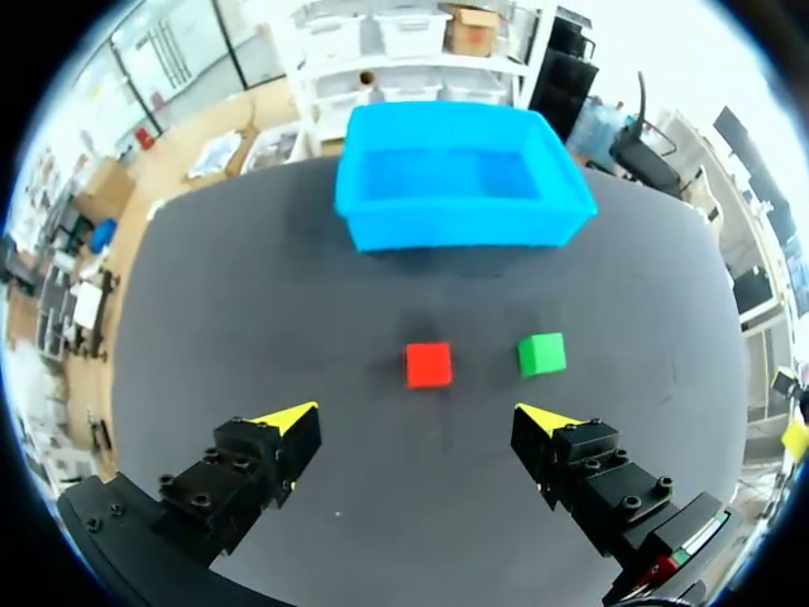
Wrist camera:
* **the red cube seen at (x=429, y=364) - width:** 0.03 metres
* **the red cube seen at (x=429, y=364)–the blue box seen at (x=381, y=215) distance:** 0.12 metres
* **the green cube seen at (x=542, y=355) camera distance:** 0.19 metres
